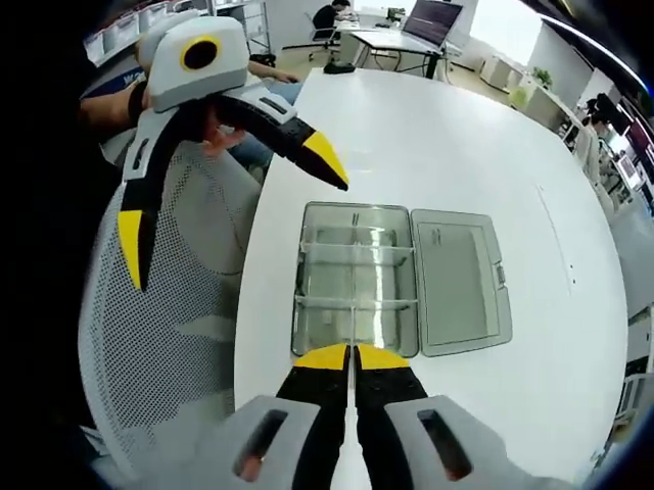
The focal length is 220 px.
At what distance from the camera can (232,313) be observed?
0.253 meters

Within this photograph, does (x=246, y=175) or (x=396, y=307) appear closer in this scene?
(x=396, y=307)

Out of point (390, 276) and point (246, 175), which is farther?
point (246, 175)

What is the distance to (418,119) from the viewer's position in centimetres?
39.9

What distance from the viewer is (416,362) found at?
0.210 metres

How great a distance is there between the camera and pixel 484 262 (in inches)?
8.71

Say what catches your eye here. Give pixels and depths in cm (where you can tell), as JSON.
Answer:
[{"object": "white table", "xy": [460, 133], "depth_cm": 39.3}, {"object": "white mesh chair", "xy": [174, 337]}, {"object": "thin clear divider", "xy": [352, 325]}, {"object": "clear compartment box", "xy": [355, 278]}]

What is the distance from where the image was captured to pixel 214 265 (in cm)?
23.6

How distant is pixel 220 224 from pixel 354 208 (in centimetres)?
17.3

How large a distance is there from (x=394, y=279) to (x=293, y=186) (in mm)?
194

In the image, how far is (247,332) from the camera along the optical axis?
21.8cm

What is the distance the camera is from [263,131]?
0.141 meters

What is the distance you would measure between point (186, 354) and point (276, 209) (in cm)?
22.5

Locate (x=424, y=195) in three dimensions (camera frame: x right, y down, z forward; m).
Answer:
(0.122, -0.082, 0.305)

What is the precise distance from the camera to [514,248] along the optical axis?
27.4cm

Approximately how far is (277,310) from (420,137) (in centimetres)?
39.7

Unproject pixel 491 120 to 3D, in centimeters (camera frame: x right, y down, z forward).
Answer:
(44.3, -38.8, 45.1)
